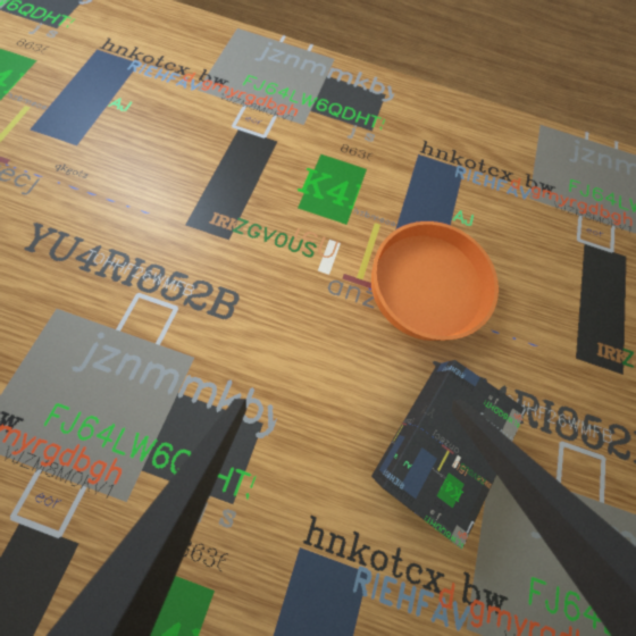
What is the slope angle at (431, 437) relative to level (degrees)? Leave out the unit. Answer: 0
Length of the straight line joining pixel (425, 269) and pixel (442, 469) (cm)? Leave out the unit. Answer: 15
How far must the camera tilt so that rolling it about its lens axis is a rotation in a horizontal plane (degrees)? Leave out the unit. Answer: 16
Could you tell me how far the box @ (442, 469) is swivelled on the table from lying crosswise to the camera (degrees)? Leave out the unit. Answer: 54
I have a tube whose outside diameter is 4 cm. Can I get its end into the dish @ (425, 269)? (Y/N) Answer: Y
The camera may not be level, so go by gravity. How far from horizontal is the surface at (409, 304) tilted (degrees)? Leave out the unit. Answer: 0
